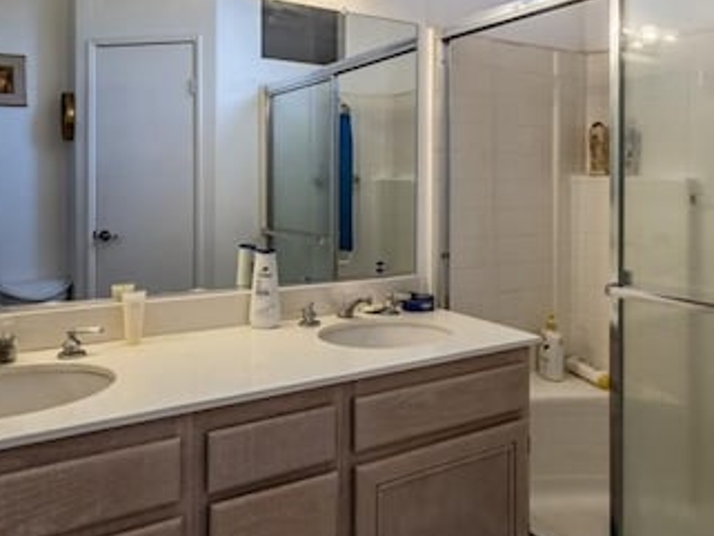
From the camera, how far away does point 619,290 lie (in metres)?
1.93

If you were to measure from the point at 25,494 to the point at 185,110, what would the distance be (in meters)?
1.18

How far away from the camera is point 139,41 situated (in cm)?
179

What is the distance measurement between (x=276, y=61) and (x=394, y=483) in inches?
54.4

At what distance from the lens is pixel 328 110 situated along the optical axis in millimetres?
2206

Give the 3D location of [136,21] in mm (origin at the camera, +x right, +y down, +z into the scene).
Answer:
(-673, -757, 1775)

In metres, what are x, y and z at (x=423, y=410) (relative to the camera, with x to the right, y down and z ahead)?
(0.18, 0.38, 1.72)

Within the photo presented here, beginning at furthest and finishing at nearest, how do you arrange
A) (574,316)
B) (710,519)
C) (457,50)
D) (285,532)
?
(574,316) → (457,50) → (710,519) → (285,532)

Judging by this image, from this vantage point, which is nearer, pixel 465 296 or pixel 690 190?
pixel 690 190

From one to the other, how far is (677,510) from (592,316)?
1.04 meters

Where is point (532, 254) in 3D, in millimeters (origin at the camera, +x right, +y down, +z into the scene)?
(806, -73, 2829)

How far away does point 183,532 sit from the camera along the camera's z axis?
1.35m

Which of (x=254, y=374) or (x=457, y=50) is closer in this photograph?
(x=254, y=374)

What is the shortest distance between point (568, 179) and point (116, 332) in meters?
2.13

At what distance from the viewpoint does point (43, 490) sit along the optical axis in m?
1.18

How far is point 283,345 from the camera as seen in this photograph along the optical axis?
5.93ft

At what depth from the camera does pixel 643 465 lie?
201cm

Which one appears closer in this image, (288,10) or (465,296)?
(288,10)

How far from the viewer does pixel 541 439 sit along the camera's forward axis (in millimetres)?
2557

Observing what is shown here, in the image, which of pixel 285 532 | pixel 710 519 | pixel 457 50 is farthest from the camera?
pixel 457 50

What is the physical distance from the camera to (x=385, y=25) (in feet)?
7.53

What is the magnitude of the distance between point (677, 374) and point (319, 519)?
1209 millimetres

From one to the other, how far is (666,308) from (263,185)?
1.35 metres
